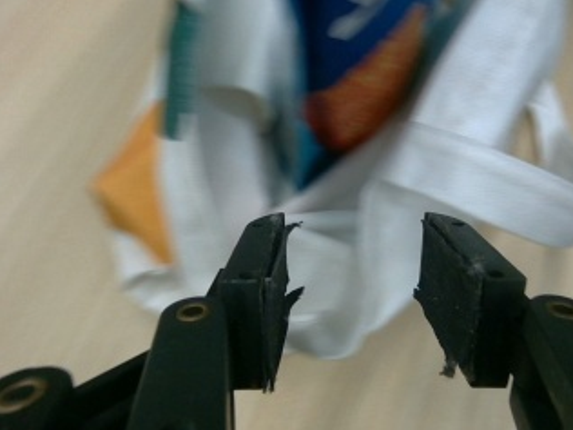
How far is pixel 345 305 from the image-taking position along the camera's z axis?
0.669 feet

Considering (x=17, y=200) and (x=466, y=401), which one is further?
(x=17, y=200)

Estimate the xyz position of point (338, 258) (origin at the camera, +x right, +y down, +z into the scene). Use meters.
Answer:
(0.028, 0.023, 0.207)

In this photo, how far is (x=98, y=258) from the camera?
0.236m

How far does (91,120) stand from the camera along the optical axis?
263mm

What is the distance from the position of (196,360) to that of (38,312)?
0.209 metres

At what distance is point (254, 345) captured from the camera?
0.248 feet

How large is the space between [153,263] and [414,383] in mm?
153

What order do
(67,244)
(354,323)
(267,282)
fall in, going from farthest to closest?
(67,244) → (354,323) → (267,282)

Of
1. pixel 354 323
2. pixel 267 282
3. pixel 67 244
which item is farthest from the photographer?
pixel 67 244

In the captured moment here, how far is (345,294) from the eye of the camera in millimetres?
204

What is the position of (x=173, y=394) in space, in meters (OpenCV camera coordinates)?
(-0.015, 0.024, 0.054)

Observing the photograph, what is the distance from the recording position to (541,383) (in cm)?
6.3

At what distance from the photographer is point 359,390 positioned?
0.207 metres

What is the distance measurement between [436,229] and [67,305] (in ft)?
0.693

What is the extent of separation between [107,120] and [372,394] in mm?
230

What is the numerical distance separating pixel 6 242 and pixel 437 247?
0.810 feet

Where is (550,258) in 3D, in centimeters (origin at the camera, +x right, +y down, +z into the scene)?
(16.0, 2.6, 22.3)

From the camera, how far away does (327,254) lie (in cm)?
20.7

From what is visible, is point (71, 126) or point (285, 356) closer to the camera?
point (285, 356)

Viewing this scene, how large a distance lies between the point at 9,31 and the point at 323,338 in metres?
0.291

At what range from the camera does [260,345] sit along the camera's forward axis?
0.248ft

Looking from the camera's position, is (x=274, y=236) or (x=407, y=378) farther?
(x=407, y=378)
